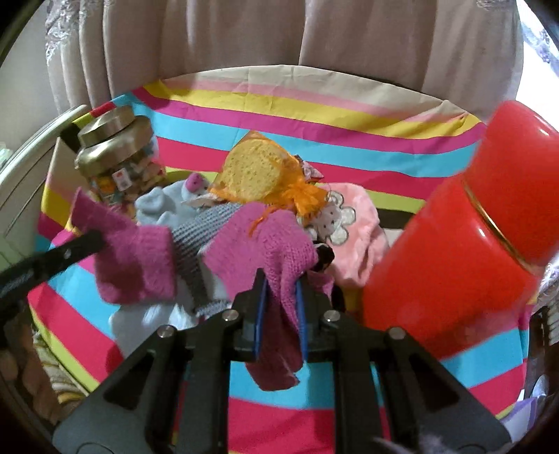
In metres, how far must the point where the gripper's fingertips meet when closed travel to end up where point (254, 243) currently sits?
0.029

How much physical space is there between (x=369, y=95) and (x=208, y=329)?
47.8 cm

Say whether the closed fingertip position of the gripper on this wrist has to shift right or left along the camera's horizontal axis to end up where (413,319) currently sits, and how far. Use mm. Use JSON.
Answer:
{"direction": "right", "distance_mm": 86}

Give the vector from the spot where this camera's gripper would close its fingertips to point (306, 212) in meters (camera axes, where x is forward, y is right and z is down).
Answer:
(0.098, 0.025, -0.046)

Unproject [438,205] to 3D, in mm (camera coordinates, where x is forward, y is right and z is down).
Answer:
(108, 97, -9)

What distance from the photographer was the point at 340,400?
0.041 meters

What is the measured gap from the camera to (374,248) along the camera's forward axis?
0.706 ft

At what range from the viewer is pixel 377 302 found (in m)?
0.158

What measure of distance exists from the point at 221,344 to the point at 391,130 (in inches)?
19.36

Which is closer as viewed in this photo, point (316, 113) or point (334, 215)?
point (334, 215)

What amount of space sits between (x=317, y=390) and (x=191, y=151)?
1.479 ft

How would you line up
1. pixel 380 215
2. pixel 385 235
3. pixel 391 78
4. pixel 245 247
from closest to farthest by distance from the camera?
pixel 245 247 < pixel 385 235 < pixel 380 215 < pixel 391 78

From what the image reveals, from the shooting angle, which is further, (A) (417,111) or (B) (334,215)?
(A) (417,111)

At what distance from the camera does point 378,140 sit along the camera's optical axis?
41.0cm

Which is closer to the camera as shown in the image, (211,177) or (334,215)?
(334,215)

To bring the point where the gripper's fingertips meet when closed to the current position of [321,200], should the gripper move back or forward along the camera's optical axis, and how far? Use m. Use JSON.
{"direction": "forward", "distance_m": 0.100}

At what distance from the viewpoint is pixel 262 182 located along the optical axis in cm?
24.5

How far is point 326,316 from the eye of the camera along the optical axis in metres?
0.076

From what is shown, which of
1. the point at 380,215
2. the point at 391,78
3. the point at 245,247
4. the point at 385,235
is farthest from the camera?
the point at 391,78

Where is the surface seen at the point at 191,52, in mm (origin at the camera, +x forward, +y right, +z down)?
(350, -208, -388)

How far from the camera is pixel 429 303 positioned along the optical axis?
0.100 meters

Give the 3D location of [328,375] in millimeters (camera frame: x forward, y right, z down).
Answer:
(158, 44, 144)

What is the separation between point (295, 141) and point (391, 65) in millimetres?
283

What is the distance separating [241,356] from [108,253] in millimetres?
133

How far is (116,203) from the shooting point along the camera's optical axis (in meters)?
0.236

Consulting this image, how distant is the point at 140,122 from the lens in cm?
23.0
